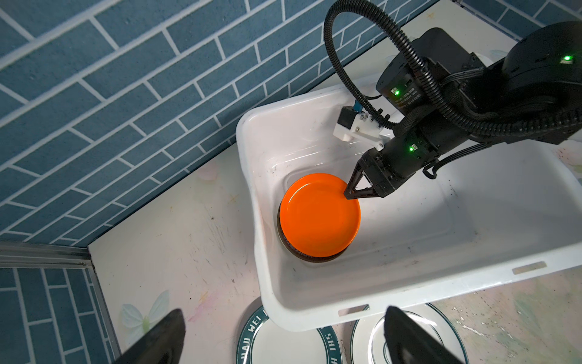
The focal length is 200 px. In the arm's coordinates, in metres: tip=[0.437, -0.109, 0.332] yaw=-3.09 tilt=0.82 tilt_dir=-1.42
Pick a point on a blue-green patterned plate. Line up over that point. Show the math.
Blue-green patterned plate: pixel (267, 344)
Going straight down, the gripper lands at: (298, 288)
Offset right in the picture ≈ -0.059 m
Offset up in the picture ≈ -0.087 m
Picture right, in the arm's axes = (cos(yaw), sin(yaw)) = (cos(-3.09), sin(-3.09)) = (-0.999, -0.052)
Picture up, in the arm's axes = (-sin(yaw), cos(yaw)) = (0.052, -0.999)
Move = offset right × picture right + offset up × picture up = -0.059 × (-0.999, -0.052) + (-0.087) × (0.052, -0.999) = (0.054, 0.090) m
Goal = tip + move = (0.437, -0.109) + (0.054, 0.090) = (0.491, -0.019) m
Length of the move = √(0.054² + 0.090²) = 0.105 m
Lined up before moving (within 0.02 m)? 0.105 ≥ 0.02, so no
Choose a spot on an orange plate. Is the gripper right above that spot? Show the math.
Orange plate: pixel (318, 216)
Going straight down, the gripper lands at: (298, 288)
Offset right in the picture ≈ 0.043 m
Offset up in the picture ≈ 0.121 m
Picture right, in the arm's axes = (cos(yaw), sin(yaw)) = (cos(-3.09), sin(-3.09)) = (-0.999, -0.052)
Picture up, in the arm's axes = (-sin(yaw), cos(yaw)) = (0.052, -0.999)
Move = offset right × picture right + offset up × picture up = 0.043 × (-0.999, -0.052) + 0.121 × (0.052, -0.999) = (-0.037, -0.123) m
Goal = tip + move = (0.437, -0.109) + (-0.037, -0.123) = (0.400, -0.232) m
Length of the move = √((-0.037)² + (-0.123)²) = 0.128 m
Lined up (within 0.02 m)? 0.128 ≥ 0.02, so no
